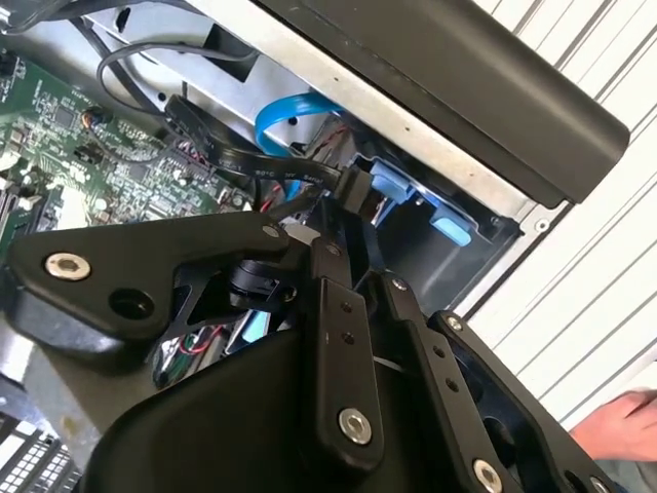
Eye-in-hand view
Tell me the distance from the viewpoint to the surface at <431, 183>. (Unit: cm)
The depth is 15.8cm.
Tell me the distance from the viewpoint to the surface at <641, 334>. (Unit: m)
It's roughly 0.357m from the lens.
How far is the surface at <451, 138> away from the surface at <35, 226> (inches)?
I get 12.9in.
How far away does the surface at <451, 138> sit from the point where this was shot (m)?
Close to 0.138m.
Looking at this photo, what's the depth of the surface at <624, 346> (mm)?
About 363mm.
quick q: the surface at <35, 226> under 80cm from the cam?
yes
